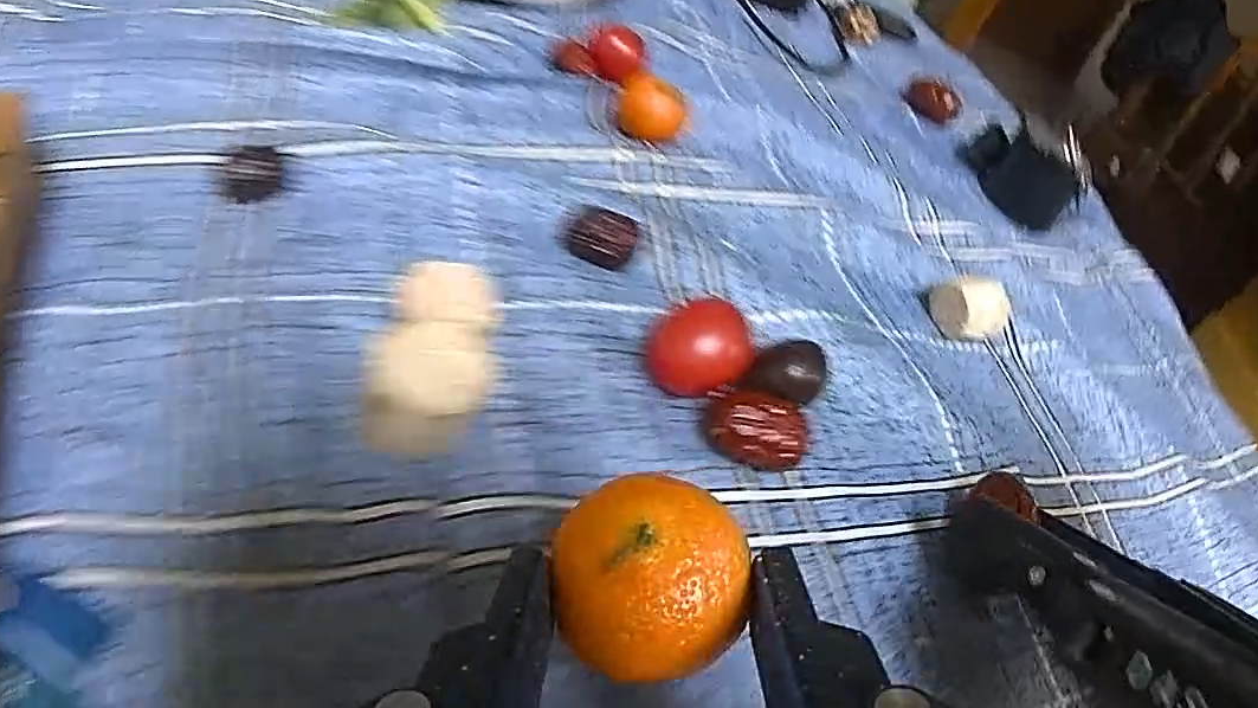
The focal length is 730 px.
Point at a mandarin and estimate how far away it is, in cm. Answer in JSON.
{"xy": [652, 596], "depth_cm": 10.8}
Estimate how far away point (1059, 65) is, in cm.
393.0
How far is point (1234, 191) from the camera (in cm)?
230.4
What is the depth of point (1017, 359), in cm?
30.7
